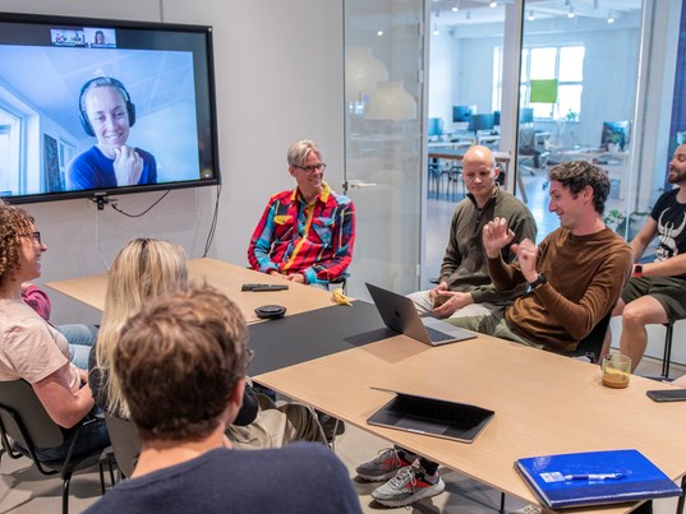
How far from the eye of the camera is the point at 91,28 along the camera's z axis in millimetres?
3746

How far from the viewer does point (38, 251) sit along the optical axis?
2265 millimetres

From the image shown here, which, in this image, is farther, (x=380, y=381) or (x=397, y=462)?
(x=397, y=462)

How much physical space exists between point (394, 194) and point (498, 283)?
2.45 meters

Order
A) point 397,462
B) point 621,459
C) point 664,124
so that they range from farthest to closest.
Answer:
point 664,124 → point 397,462 → point 621,459

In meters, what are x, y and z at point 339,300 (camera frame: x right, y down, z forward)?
(-0.02, 0.19, 3.02)

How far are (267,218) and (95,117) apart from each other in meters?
1.12

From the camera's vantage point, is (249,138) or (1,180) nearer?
(1,180)

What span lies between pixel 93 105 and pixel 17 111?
1.36ft

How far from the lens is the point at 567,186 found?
272 cm

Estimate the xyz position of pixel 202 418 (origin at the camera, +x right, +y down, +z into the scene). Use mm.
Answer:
(-221, 256, 1077)

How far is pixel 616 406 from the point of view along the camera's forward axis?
1.94 meters

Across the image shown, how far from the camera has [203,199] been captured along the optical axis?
14.7 feet

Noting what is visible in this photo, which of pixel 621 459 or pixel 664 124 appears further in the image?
pixel 664 124

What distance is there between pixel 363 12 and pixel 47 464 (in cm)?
385

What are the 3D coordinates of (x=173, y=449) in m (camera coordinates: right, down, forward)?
(-0.27, 0.30, 1.07)

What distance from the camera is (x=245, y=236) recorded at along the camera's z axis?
470 centimetres

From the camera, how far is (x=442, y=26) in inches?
595

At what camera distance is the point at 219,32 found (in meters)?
4.36

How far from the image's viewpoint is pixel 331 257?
3.90m

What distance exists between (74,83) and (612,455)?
333 centimetres

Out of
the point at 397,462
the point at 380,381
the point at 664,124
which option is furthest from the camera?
the point at 664,124

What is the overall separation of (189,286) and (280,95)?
12.1ft
